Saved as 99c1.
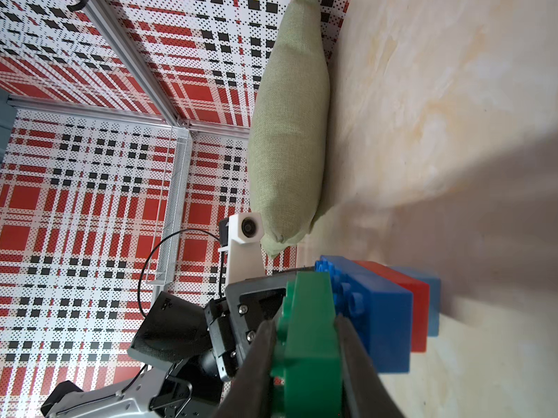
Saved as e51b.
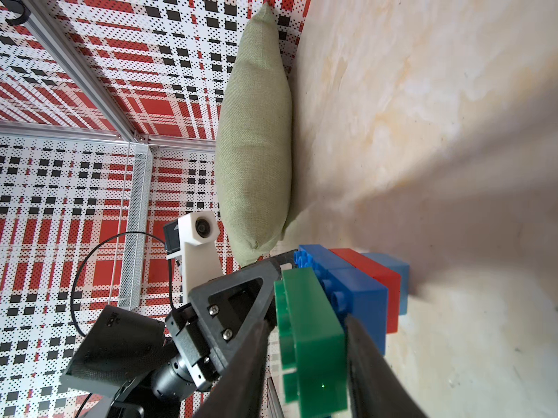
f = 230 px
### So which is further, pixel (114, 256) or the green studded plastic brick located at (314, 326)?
Pixel (114, 256).

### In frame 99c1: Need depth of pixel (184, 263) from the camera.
About 80.7 cm.

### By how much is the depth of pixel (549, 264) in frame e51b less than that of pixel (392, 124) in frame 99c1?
12.8 cm.

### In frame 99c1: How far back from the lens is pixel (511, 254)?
About 9.2 cm.

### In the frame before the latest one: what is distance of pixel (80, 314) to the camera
About 76.7 cm.

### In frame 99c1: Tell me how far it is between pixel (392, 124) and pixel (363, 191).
About 7.6 cm.

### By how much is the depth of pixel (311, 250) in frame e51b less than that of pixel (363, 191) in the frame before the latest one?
8.3 cm.

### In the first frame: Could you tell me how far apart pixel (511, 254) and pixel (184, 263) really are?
About 83.5 cm.

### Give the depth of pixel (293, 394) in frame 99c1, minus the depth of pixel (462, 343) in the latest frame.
-3.8 cm.

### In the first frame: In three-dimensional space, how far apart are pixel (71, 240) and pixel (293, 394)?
About 96.4 cm.

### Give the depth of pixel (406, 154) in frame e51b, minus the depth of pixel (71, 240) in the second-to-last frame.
-64.2 cm.

